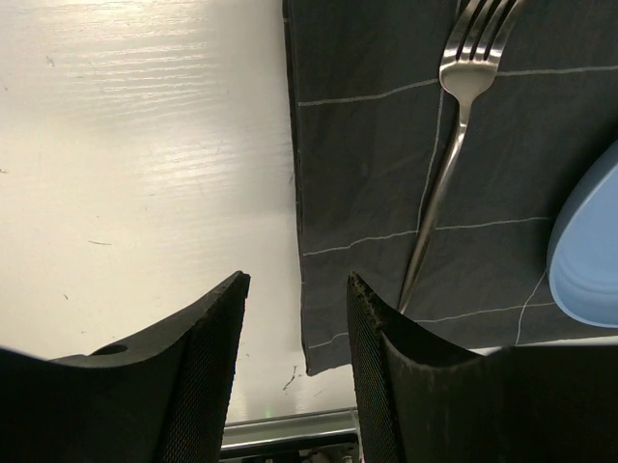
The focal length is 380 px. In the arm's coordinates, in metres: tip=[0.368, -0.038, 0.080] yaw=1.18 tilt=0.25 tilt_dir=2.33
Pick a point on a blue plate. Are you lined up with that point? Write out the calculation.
Blue plate: at (582, 256)
Where the gripper would land: (285, 188)
Offset right in the picture ≈ 0.196 m
Offset up in the picture ≈ -0.059 m
Picture right, in the arm's axes = (cos(yaw), sin(yaw)) = (cos(1.18), sin(1.18)) = (0.381, 0.925)
Picture up, in the arm's axes = (-sin(yaw), cos(yaw)) = (-0.925, 0.381)
Move = offset right × picture right + offset up × picture up = 0.196 × (0.381, 0.925) + (-0.059) × (-0.925, 0.381) = (0.129, 0.159) m
Target = tip + move = (0.368, -0.038) + (0.129, 0.159) = (0.497, 0.121) m
Distance to move = √(0.129² + 0.159²) = 0.205 m
Lined up (within 0.02 m)? 0.205 ≥ 0.02, so no
